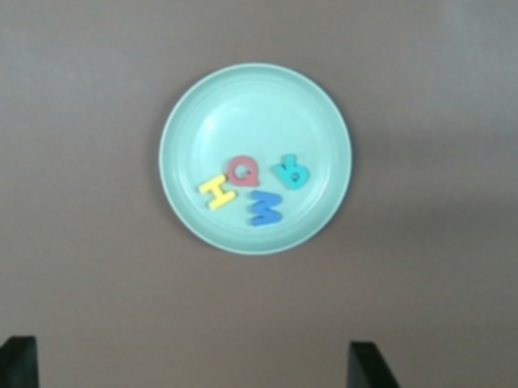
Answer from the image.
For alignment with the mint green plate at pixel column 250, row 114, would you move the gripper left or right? right
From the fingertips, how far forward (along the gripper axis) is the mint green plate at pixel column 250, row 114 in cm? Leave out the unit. 41.0
